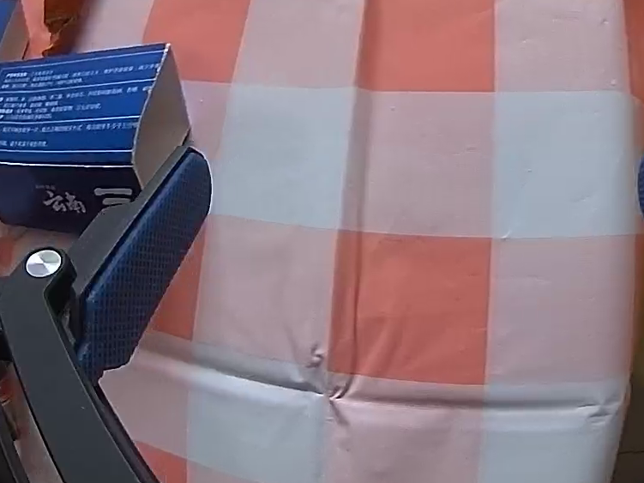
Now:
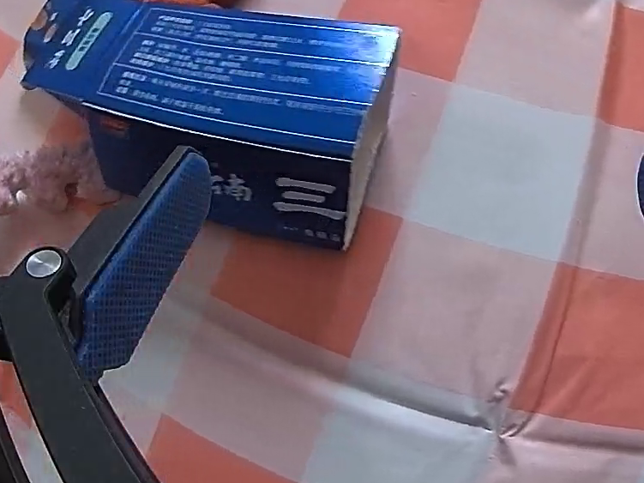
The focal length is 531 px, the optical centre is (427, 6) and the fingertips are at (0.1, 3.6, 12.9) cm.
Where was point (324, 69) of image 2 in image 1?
[112, 92]
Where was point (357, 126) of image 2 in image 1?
[133, 135]
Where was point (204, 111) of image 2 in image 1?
[36, 146]
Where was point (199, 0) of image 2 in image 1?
[34, 58]
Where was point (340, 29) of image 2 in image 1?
[123, 55]
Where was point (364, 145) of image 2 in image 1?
[143, 151]
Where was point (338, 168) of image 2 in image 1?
[127, 173]
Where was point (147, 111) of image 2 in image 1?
[1, 154]
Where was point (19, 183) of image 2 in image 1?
out of view
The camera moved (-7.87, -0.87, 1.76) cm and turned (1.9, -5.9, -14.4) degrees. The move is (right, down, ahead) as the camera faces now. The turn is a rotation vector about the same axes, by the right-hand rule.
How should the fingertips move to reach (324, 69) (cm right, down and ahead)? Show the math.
Match in image 1: (112, 92)
Lens distortion: too large to triangulate
Depth: about 17.0 cm
Right of the camera = (x - centre x) * depth / focal length = (324 - 427) * 17.0 / 531 = -3.3 cm
Down from the camera = (y - centre y) * depth / focal length = (69 - 6) * 17.0 / 531 = 2.0 cm
Offset = (right, down, depth) - fingertips = (-3.3, 2.0, 17.0) - (0.1, 3.6, 12.9) = (-3.4, -1.6, 4.1) cm
Would the fingertips close on that exact spot? no
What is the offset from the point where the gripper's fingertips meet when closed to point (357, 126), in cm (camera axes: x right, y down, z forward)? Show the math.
Match in image 1: (133, 135)
Lens distortion: too large to triangulate
Depth: about 15.5 cm
Right of the camera = (x - centre x) * depth / focal length = (357 - 427) * 15.5 / 531 = -2.0 cm
Down from the camera = (y - centre y) * depth / focal length = (126 - 6) * 15.5 / 531 = 3.5 cm
Offset = (right, down, depth) - fingertips = (-2.0, 3.5, 15.5) - (0.1, 3.6, 12.9) = (-2.1, -0.1, 2.6) cm
Would the fingertips close on that exact spot? no
